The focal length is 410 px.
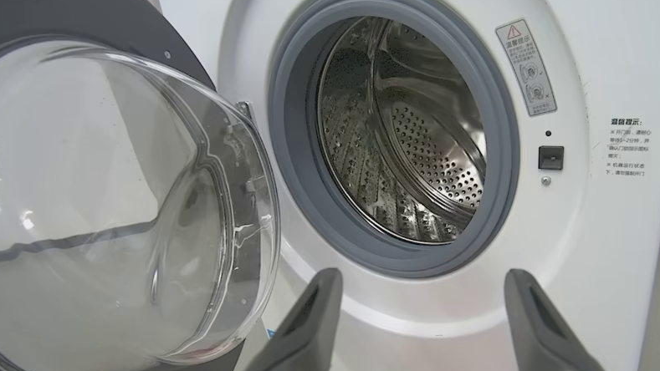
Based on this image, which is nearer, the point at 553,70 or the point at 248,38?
the point at 553,70

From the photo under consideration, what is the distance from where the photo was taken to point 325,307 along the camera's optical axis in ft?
0.307

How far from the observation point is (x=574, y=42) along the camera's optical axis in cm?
30.8

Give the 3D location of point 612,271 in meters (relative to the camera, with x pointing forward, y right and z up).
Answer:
(0.331, 0.258, -0.077)

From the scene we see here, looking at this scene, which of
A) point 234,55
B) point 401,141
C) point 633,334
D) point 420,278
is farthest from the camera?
point 401,141

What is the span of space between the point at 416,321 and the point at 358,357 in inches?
5.52

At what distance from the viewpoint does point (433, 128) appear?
84.3 cm

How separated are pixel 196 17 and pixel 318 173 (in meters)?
0.247

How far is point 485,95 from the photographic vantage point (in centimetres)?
38.2

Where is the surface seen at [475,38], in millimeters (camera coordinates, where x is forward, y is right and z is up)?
(379, 132, 134)

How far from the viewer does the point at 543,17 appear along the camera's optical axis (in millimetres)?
331

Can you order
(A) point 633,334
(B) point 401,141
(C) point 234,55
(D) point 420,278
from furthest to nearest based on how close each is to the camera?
1. (B) point 401,141
2. (C) point 234,55
3. (D) point 420,278
4. (A) point 633,334

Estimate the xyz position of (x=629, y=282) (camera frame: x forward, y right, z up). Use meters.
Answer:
(0.323, 0.271, -0.086)

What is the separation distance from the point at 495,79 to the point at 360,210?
1.092ft

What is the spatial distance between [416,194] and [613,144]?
597 mm

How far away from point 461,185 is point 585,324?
495mm

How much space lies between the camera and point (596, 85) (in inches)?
11.99

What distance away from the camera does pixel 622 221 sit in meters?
0.315

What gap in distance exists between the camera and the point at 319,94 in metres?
0.624

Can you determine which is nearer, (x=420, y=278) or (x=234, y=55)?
(x=420, y=278)

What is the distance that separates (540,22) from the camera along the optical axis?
13.15 inches

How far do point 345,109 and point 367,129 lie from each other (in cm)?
8.2

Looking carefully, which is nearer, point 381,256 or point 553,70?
point 553,70
